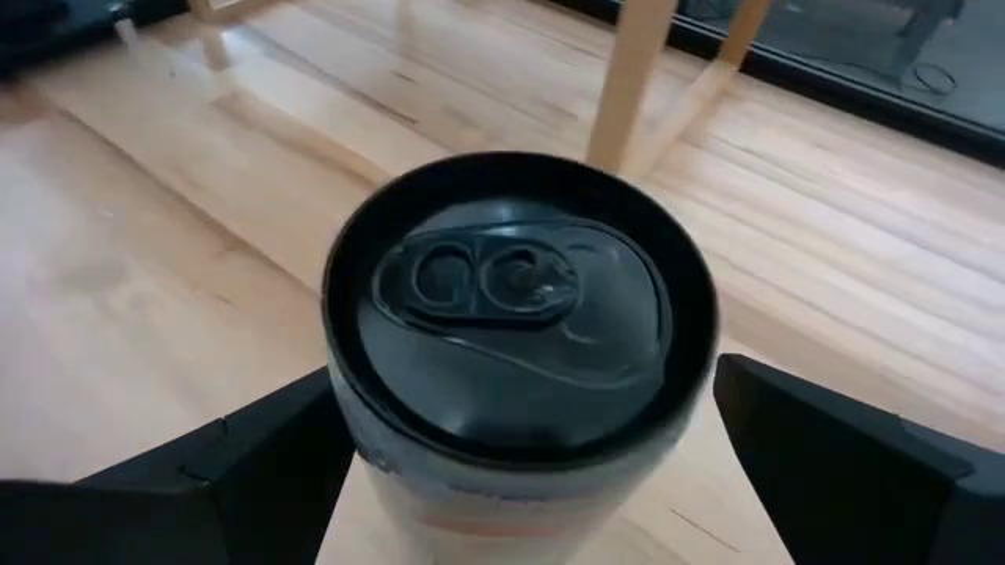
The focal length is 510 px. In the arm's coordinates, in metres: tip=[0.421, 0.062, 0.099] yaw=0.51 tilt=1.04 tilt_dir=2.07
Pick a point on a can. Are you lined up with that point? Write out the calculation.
Can: pixel (518, 298)
Where the gripper would land if it went straight down: (546, 370)
Error right in the picture ≈ -0.008 m
Error up in the picture ≈ 0.000 m
Picture right, in the arm's axes = (cos(yaw), sin(yaw)) = (cos(0.51), sin(0.51)) = (0.873, 0.488)
Picture up, in the arm's axes = (-sin(yaw), cos(yaw)) = (-0.488, 0.873)
Move = error right × picture right + error up × picture up = -0.008 × (0.873, 0.488) + 0.000 × (-0.488, 0.873) = (-0.007, -0.004) m
Goal = tip + move = (0.421, 0.062) + (-0.007, -0.004) = (0.414, 0.058) m
Length of the move = √((-0.007)² + (-0.004)²) = 0.008 m
Lined up (within 0.02 m)? 0.008 < 0.02, so yes
